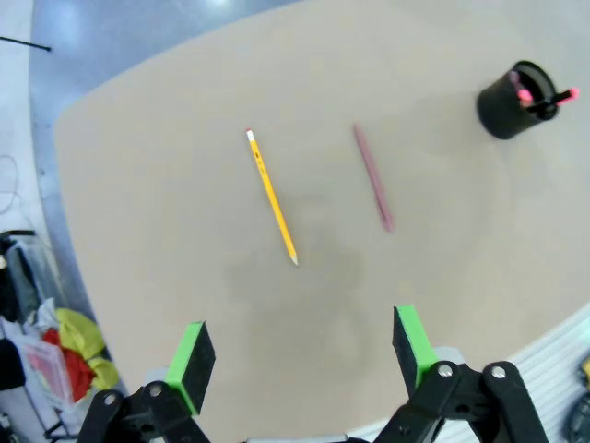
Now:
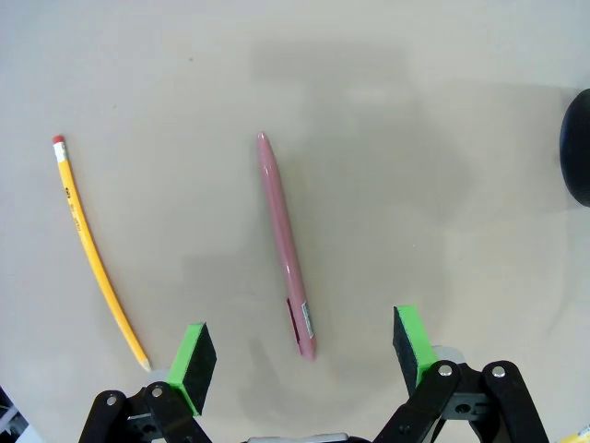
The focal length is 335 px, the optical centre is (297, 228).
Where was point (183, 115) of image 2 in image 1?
[320, 119]
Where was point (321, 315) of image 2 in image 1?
[392, 204]
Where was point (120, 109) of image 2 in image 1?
[287, 117]
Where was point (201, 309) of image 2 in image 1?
[332, 211]
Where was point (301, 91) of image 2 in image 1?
[368, 108]
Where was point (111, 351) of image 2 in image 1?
[267, 258]
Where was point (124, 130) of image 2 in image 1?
[291, 126]
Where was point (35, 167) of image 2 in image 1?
[227, 147]
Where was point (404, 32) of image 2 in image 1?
[401, 82]
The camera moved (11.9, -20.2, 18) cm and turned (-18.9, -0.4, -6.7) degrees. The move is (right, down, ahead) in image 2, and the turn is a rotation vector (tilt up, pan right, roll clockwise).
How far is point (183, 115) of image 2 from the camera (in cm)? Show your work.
Match in image 1: (320, 119)
Lens distortion: too large to triangulate
Depth by eye ≈ 17.0 cm
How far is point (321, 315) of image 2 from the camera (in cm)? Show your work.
Match in image 1: (392, 204)
Lens distortion: small
With the camera's turn undone = (392, 204) rotated by (18.9, 0.4, 6.7) degrees = (411, 99)
Shift in y = 99 − 315 = -216 px
Pixels from centre = 99 − 228 = -129 px
Depth = (focal length × move down − pixels from centre × move ahead) ÷ shift = (335 × (-20.2) − (-129) × 18) ÷ (-216) = (-6767 − (-2322)) ÷ (-216) = -4445 ÷ (-216) = 20.6 cm
